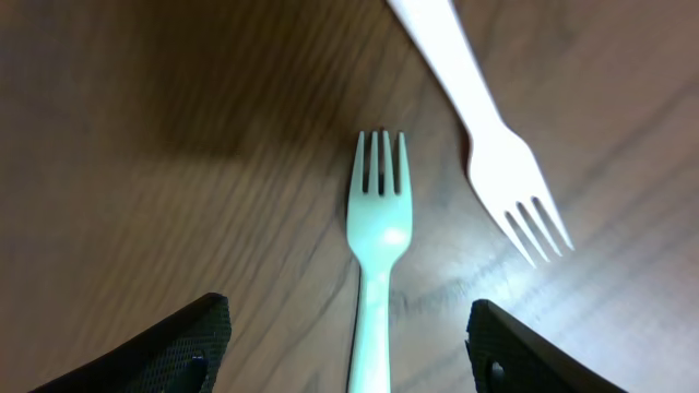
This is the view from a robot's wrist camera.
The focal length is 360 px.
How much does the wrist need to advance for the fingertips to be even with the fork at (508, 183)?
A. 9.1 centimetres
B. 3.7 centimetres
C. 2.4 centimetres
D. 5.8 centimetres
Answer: D.
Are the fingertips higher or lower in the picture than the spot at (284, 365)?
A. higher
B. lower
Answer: A.
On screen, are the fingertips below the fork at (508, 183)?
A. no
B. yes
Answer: B.
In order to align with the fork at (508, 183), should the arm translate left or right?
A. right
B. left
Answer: A.
